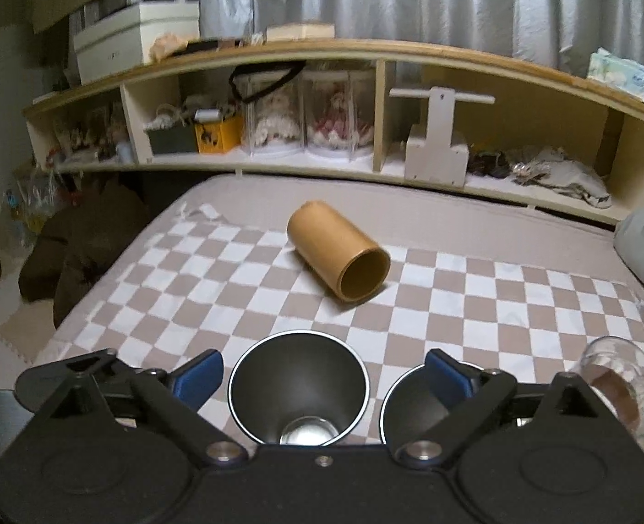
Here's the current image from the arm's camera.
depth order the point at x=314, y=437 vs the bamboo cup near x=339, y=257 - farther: bamboo cup near x=339, y=257
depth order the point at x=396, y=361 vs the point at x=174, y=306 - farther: point at x=174, y=306
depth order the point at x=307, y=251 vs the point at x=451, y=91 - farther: point at x=451, y=91
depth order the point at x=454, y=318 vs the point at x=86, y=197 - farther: point at x=86, y=197
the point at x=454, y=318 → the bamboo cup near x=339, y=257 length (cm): 14.2
